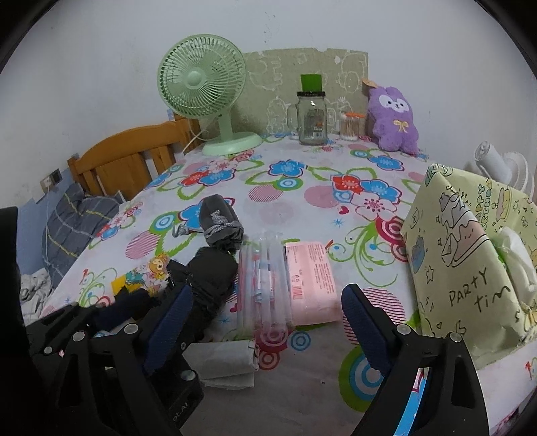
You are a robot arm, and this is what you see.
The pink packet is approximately 3.9 centimeters in width.
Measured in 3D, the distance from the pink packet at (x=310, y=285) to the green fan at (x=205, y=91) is 43.2 centimeters.
